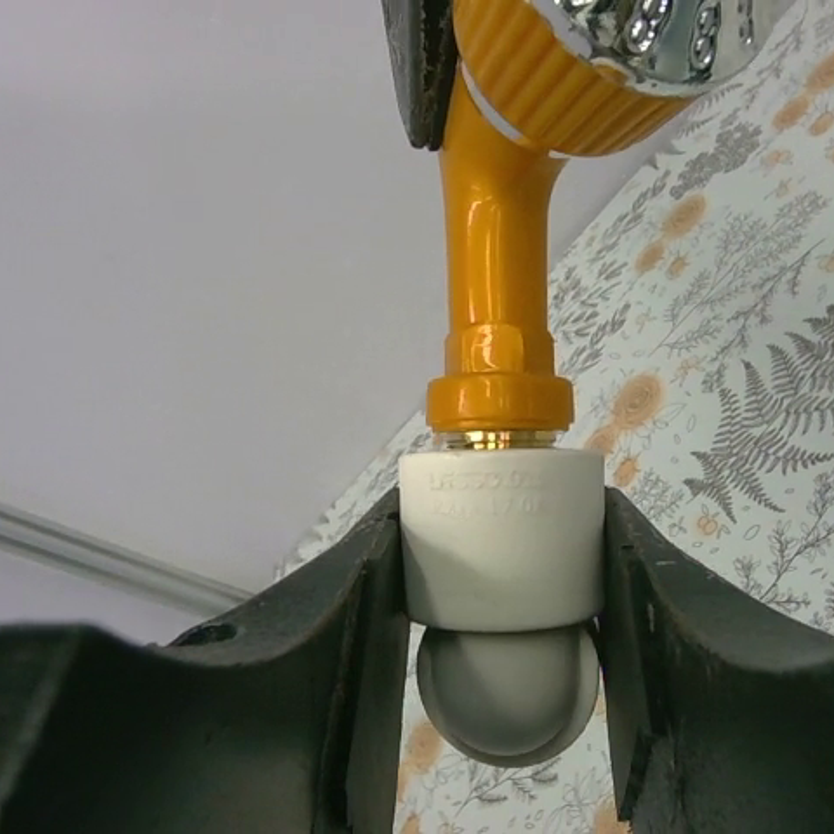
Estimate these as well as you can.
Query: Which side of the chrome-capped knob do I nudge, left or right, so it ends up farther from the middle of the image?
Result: left
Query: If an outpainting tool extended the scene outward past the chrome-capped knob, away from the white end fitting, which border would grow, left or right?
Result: right
